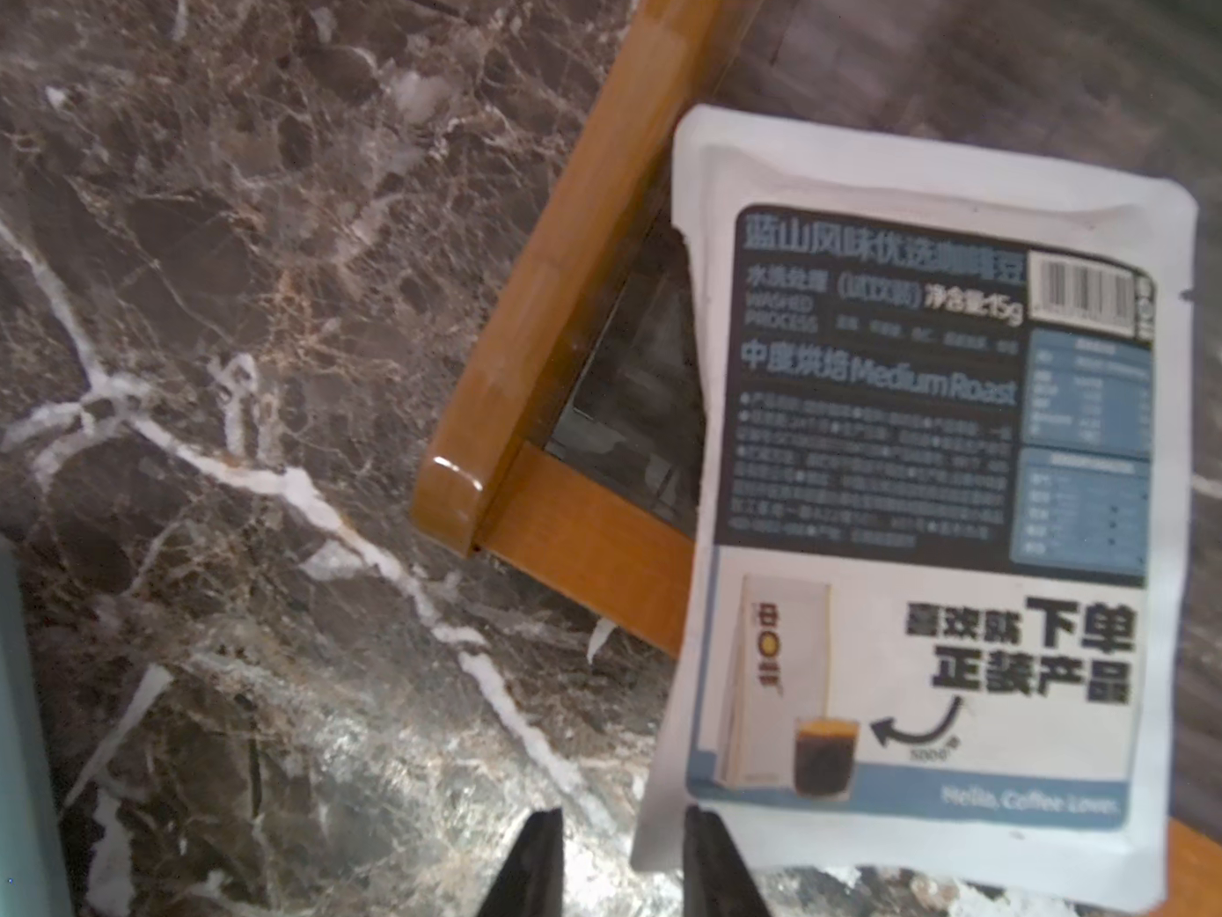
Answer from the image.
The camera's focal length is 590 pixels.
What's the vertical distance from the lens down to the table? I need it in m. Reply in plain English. The camera is 0.132 m above the table.
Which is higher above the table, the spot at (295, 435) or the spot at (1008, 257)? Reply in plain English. Of the spot at (295, 435) and the spot at (1008, 257), the spot at (1008, 257) is higher.
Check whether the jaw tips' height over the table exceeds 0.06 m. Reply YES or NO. NO
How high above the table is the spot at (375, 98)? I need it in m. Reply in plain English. Measured up from the table, the spot at (375, 98) is at 0.000 m.
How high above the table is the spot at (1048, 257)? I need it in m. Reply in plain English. The spot at (1048, 257) is 0.030 m above the table.
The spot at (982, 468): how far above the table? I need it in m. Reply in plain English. Relative to the table, the height of the spot at (982, 468) is 0.035 m.
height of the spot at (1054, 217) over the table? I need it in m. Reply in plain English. Relative to the table, the height of the spot at (1054, 217) is 0.028 m.
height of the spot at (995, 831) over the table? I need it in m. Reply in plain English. Measured up from the table, the spot at (995, 831) is at 0.033 m.
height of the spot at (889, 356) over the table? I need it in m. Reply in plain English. Relative to the table, the height of the spot at (889, 356) is 0.037 m.
